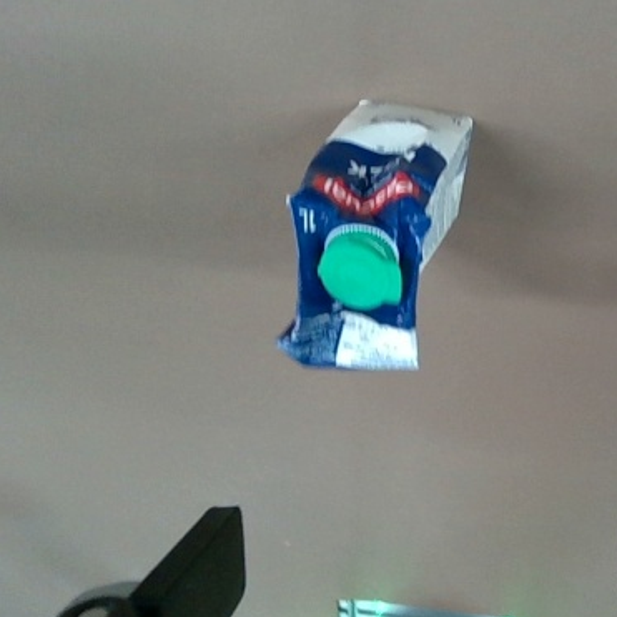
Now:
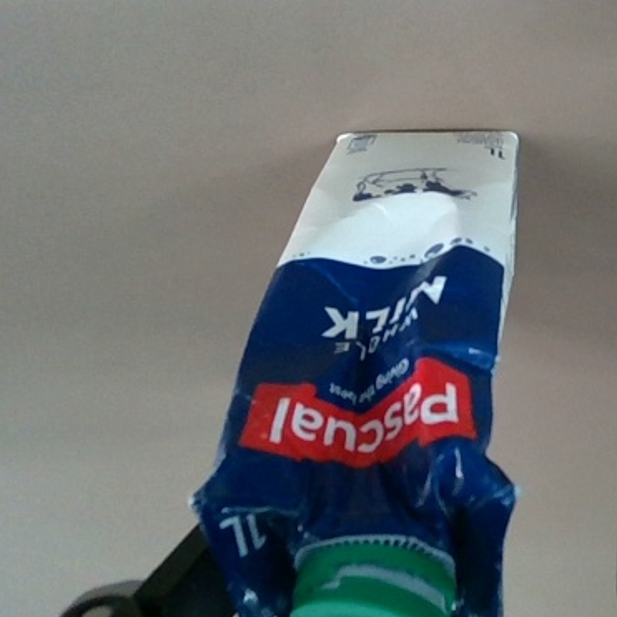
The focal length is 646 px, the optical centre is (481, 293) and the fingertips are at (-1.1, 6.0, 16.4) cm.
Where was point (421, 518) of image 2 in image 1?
[386, 231]
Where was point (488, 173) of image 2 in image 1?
[449, 127]
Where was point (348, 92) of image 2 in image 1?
[371, 75]
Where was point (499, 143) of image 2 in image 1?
[459, 118]
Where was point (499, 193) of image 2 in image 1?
[453, 138]
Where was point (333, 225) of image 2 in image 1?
[357, 129]
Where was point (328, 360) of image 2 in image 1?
[350, 178]
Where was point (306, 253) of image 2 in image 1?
[342, 138]
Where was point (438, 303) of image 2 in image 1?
[410, 162]
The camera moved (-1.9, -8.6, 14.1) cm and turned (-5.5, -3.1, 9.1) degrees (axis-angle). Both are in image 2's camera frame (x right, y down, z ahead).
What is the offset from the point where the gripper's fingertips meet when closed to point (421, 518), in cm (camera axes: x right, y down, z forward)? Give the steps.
Same point in image 1: (386, 231)
Lens distortion: small
With the camera's turn undone = (386, 231) rotated by (5.5, 3.1, -9.1) degrees = (407, 182)
Parallax in y = 182 - 518 = -336 px
Pixels from centre = 182 - 293 = -111 px
Depth = (focal length * move down - pixels from centre * move ahead) / parallax = (646 * (-8.6) - (-111) * 14.1) / (-336) = (-5555.6 - (-1565.1)) / (-336) = -3990.5 / (-336) = 11.9 cm
Right of the camera = (x - centre x) * depth / focal length = (421 - 481) * 11.9 / 646 = -1.1 cm
Down from the camera = (y - centre y) * depth / focal length = (518 - 293) * 11.9 / 646 = 4.1 cm
Offset = (right, down, depth) - fingertips = (-1.1, 4.1, 11.9) - (-1.1, 6.0, 16.4) = (0.0, -1.9, -4.5) cm
Between the fingers? no
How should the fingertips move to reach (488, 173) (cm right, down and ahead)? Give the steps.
Same point in image 1: (449, 127)
Lens distortion: small
With the camera's turn undone = (449, 127) rotated by (5.5, 3.1, -9.1) degrees = (452, 64)
Parallax in y = 64 - 173 = -109 px
Pixels from centre = 64 - 293 = -229 px
Depth = (focal length * move down - pixels from centre * move ahead) / parallax = (646 * (-8.6) - (-229) * 14.1) / (-109) = (-5555.6 - (-3228.9)) / (-109) = -2326.7 / (-109) = 21.3 cm
Right of the camera = (x - centre x) * depth / focal length = (488 - 481) * 21.3 / 646 = 0.2 cm
Down from the camera = (y - centre y) * depth / focal length = (173 - 293) * 21.3 / 646 = -4.0 cm
Offset = (right, down, depth) - fingertips = (0.2, -4.0, 21.3) - (-1.1, 6.0, 16.4) = (1.3, -10.0, 4.9) cm
Between the fingers? no
